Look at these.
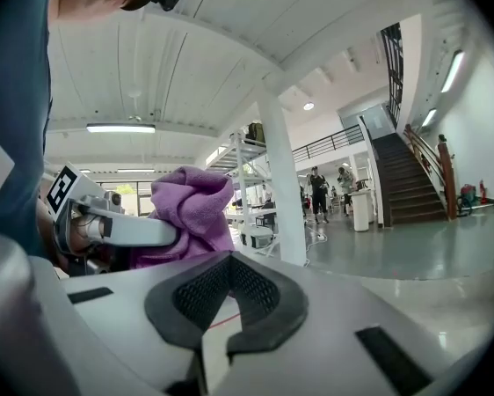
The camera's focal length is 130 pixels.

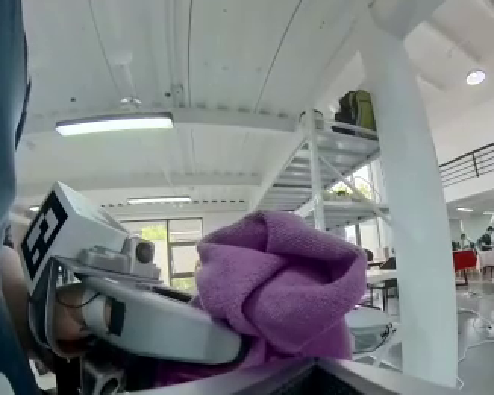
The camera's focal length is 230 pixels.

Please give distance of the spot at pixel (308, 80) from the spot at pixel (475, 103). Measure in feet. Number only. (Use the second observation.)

20.4

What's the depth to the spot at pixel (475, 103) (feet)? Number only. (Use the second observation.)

14.5

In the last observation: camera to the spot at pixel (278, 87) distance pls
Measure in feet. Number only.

7.7

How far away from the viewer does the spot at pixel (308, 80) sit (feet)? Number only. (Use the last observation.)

7.2

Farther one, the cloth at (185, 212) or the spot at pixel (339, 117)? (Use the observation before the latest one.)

spot at pixel (339, 117)

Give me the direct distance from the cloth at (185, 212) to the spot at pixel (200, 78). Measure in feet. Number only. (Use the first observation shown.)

6.9

